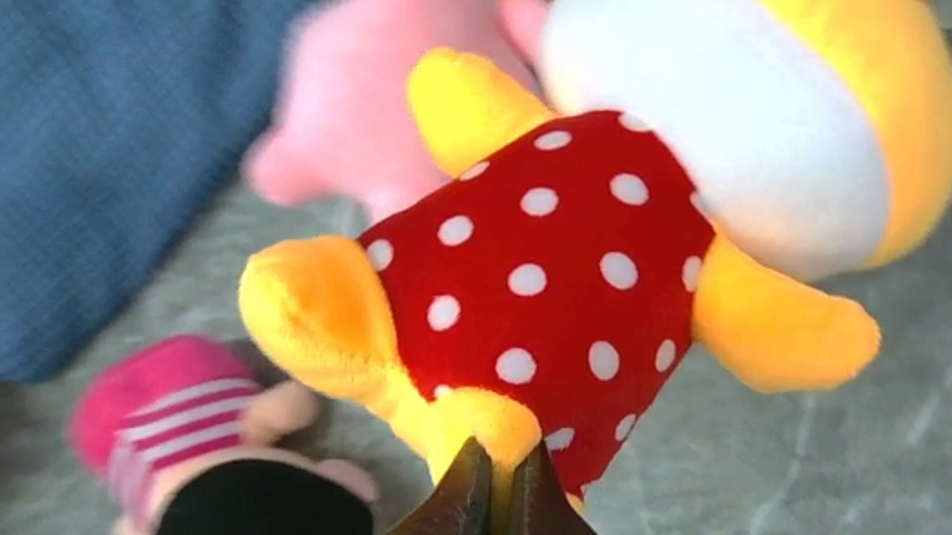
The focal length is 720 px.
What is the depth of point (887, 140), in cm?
15.5
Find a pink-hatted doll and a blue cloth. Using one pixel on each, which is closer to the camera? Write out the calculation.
Pink-hatted doll: at (178, 416), depth ≈ 33.1 cm
Blue cloth: at (109, 62), depth ≈ 37.0 cm
Depths: 33.1 < 37.0
Closer to the camera: pink-hatted doll
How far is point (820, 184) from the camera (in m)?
0.159
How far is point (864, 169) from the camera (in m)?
0.157
